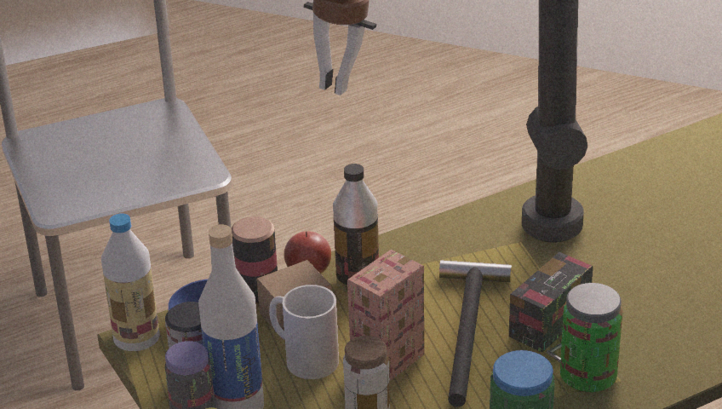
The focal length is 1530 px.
The depth of the jar located at (366,374) is two hundred five centimetres.
The z-distance from the camera to the bottle located at (354,226) is two hundred twenty-eight centimetres.
Pixel (350,406) appears at a camera distance of two hundred ten centimetres.
Seen from the camera, pixel (684,354) lies at a depth of two hundred twenty-two centimetres.
Pixel (202,238) has a depth from the camera of three hundred ninety-five centimetres.
